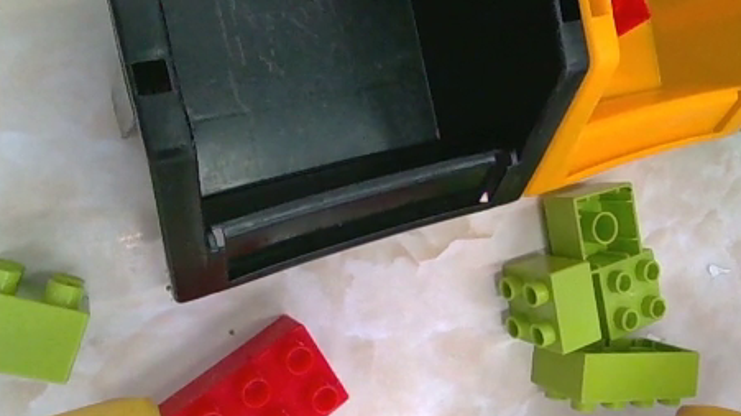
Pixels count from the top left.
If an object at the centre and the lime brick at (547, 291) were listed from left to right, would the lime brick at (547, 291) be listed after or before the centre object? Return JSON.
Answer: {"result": "after"}
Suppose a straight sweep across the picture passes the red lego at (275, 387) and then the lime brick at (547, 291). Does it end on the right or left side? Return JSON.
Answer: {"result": "right"}
